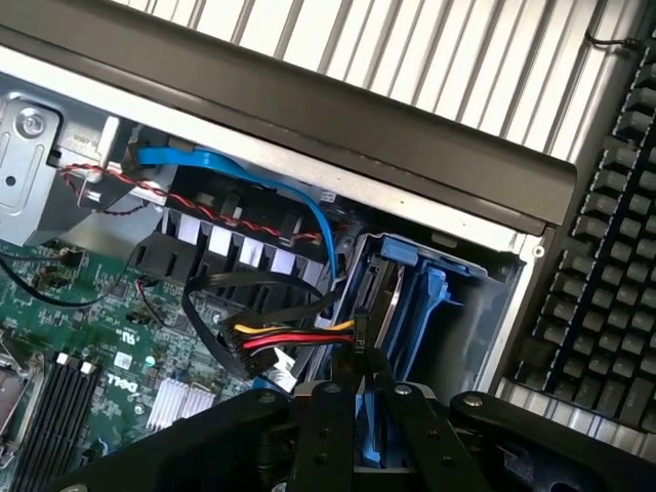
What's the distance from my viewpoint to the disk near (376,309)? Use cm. 19.2 centimeters.
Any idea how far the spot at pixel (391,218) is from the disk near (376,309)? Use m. 0.044 meters.
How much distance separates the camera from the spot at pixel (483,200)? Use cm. 17.2 centimeters.
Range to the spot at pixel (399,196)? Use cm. 17.2 centimeters.
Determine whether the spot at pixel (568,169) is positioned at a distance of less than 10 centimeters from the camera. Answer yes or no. No.
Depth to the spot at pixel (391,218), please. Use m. 0.194 meters.
